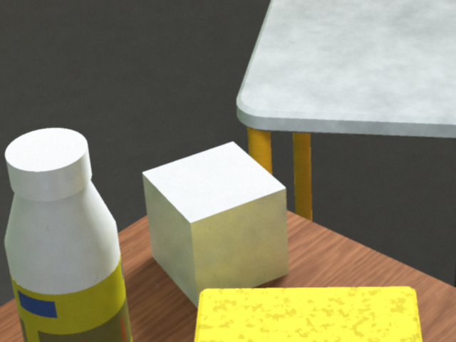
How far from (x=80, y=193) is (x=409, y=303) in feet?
0.501

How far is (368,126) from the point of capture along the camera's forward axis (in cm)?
136.0

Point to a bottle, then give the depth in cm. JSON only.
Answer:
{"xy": [63, 244], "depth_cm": 42.1}

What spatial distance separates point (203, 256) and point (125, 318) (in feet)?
0.238

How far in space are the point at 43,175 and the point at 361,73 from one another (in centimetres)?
107.0

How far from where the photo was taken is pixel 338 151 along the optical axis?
2160mm

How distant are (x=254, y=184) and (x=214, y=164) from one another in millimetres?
27

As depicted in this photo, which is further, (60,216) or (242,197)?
(242,197)

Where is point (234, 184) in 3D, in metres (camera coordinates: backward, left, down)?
(-0.531, -0.003, 0.006)

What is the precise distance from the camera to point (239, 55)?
251.6 centimetres

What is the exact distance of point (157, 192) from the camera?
20.98 inches

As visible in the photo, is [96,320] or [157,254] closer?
[96,320]

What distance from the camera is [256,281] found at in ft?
1.785

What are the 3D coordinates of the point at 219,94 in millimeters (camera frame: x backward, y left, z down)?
(-2374, 18, -159)

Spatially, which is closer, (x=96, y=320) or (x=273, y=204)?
(x=96, y=320)

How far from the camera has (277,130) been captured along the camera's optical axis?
54.52 inches

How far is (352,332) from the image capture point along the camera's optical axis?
1.545 ft

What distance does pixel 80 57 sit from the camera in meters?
2.556
